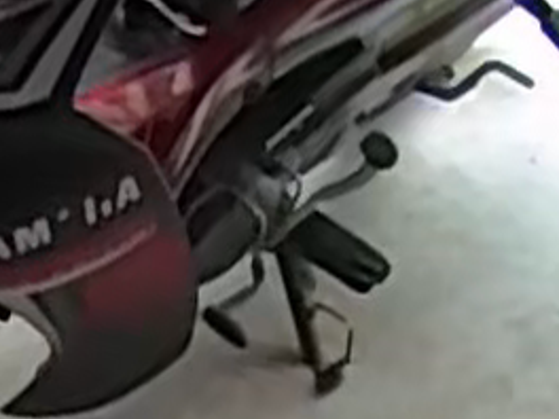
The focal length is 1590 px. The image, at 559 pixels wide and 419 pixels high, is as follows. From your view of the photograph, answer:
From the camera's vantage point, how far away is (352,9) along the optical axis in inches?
61.20

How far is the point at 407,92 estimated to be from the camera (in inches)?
78.90

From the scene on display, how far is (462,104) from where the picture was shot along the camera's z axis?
2029mm

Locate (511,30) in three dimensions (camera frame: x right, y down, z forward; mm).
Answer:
(277, -215, 1896)

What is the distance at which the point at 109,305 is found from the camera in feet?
4.313

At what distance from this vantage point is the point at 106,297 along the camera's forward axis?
129.7 centimetres

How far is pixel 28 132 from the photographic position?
95.6 cm

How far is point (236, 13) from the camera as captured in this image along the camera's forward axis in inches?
57.98

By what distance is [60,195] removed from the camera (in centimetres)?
102.4

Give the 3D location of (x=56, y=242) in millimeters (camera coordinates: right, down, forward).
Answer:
(-140, 21, 1046)

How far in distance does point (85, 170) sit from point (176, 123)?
1.678ft

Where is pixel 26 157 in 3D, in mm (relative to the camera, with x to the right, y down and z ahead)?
(-148, -30, 981)

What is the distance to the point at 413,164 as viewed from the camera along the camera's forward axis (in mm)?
2160
